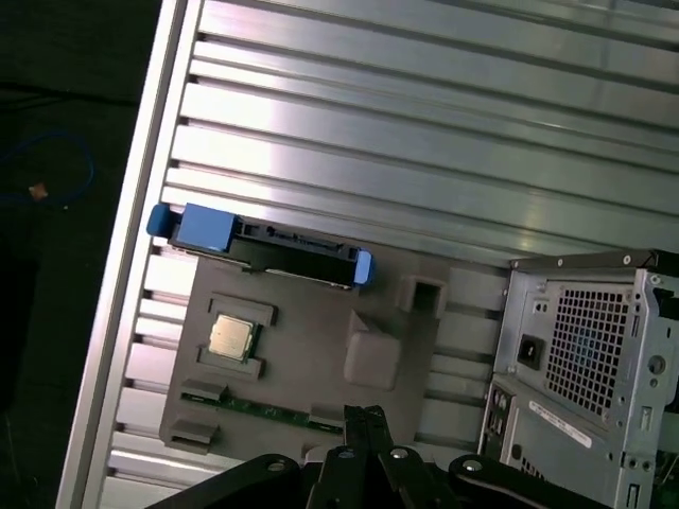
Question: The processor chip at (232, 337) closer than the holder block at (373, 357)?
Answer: Nope.

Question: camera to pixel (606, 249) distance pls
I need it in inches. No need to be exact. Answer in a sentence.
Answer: The scene depth at pixel (606, 249) is 15 inches.

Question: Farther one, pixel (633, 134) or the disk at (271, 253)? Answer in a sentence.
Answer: Of pixel (633, 134) and the disk at (271, 253), the camera is farther from pixel (633, 134).

